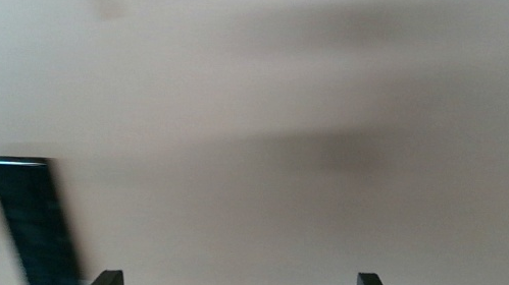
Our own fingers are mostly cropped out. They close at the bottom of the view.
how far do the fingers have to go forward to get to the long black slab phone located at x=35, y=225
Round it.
0.23 meters
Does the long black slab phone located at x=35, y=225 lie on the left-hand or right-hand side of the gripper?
left
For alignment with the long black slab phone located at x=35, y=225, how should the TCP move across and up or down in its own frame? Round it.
0.22 meters to the left, then 0.05 meters down
